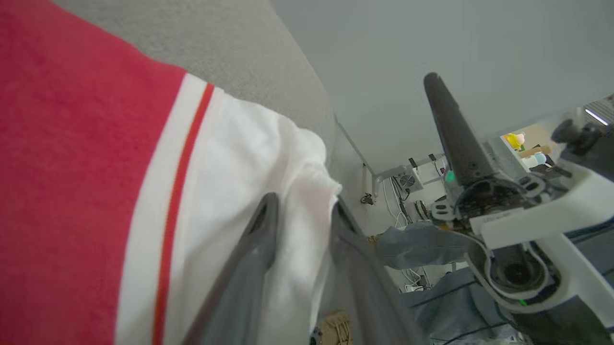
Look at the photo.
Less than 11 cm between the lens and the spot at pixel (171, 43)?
No.
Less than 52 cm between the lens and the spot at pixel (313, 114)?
Yes.
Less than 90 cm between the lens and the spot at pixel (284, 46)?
Yes.
